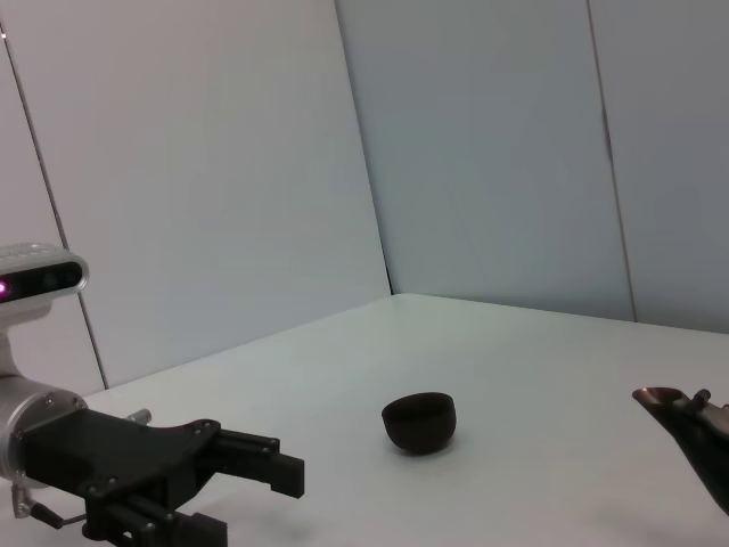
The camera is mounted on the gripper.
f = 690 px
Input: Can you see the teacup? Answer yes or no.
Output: Yes
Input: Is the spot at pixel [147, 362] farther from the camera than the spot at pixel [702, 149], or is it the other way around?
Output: spot at pixel [147, 362]
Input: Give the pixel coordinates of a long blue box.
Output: No long blue box in this image
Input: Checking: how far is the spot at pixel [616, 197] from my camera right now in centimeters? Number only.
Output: 66.8
